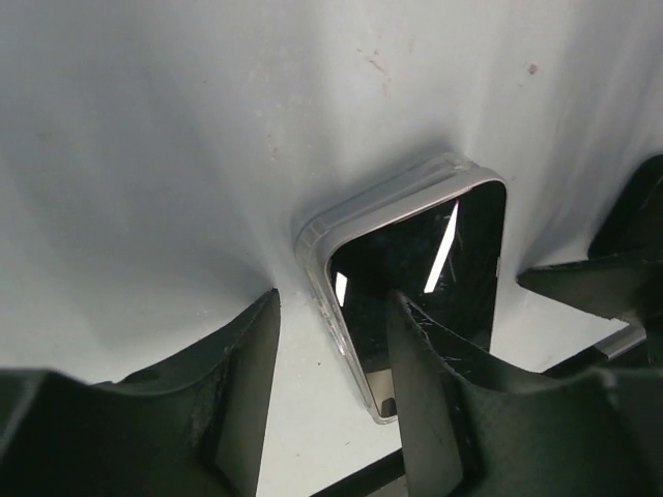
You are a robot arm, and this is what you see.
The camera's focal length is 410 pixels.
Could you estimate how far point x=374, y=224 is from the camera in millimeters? ~134 millimetres
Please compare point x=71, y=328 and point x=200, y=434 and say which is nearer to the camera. point x=200, y=434
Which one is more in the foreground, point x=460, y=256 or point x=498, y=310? point x=460, y=256
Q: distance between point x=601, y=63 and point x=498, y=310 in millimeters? ~137 millimetres
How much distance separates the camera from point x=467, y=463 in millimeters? ~63 millimetres
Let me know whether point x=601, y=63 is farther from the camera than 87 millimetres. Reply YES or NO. YES
